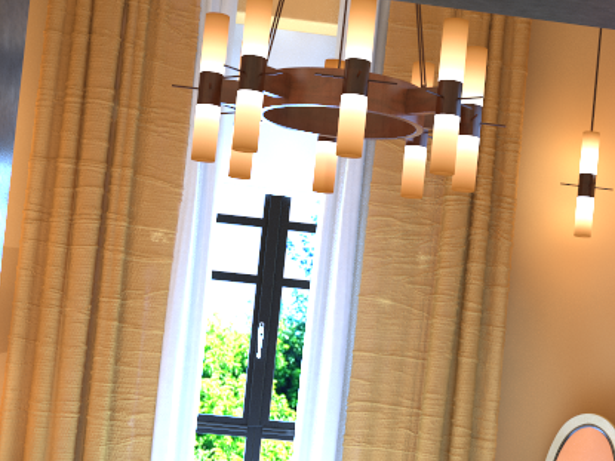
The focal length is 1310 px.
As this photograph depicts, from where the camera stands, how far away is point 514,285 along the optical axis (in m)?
6.75

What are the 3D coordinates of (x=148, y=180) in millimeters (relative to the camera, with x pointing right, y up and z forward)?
(-771, 242, 6493)

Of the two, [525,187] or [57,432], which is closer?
[57,432]

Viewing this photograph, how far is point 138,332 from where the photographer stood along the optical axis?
253 inches

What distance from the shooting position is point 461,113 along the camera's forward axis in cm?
485

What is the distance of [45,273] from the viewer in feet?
21.0

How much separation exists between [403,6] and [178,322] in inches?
76.7

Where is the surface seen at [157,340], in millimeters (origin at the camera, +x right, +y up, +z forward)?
(-729, -537, 6441)

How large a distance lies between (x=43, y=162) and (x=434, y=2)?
3.74 m

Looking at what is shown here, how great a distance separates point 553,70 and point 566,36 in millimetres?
195

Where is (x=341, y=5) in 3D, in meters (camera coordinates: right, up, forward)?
(0.18, 1.14, 6.74)

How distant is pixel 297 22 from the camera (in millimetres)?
6852

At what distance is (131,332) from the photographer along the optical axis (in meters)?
6.43

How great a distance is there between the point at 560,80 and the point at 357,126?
2.85 metres

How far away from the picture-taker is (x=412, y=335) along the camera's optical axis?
21.5 ft

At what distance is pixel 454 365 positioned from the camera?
6.55 metres

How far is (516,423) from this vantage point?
6.69 metres

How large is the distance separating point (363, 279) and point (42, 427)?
1.72m

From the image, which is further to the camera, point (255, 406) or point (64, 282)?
point (255, 406)

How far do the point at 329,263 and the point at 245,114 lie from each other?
2272mm
